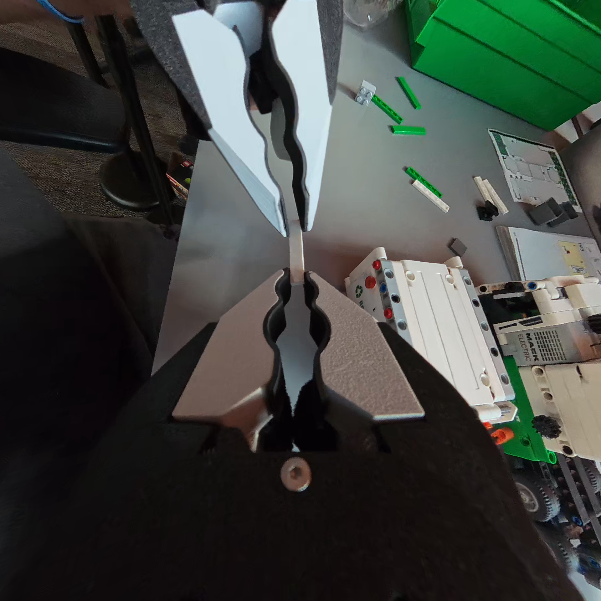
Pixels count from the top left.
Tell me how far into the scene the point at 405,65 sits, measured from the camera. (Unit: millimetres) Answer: roughly 332mm
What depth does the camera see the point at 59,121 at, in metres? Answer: roughly 0.220m
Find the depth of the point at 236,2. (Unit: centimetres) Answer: roughly 11.4cm
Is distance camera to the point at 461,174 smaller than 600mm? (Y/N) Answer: Y
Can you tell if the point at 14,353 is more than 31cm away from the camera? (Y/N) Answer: N
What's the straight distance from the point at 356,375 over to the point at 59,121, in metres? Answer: roughly 0.323m
